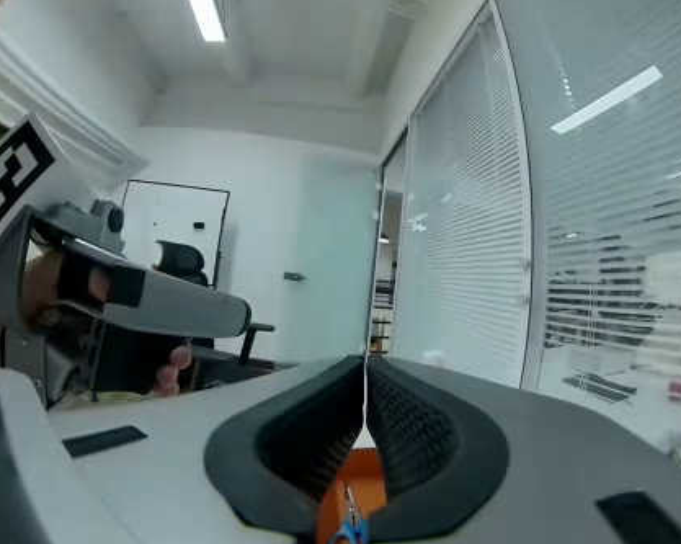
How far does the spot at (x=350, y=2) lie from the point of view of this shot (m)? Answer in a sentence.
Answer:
Looking through the camera, the spot at (x=350, y=2) is about 1.45 m away.
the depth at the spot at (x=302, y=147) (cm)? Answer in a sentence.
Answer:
The spot at (x=302, y=147) appears at a camera distance of 249 cm.
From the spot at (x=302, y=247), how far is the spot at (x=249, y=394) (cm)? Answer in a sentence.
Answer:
The distance from the spot at (x=302, y=247) to the spot at (x=249, y=394) is 244 cm.
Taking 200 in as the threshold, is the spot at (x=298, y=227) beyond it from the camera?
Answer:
No.
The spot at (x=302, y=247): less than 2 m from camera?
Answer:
No.
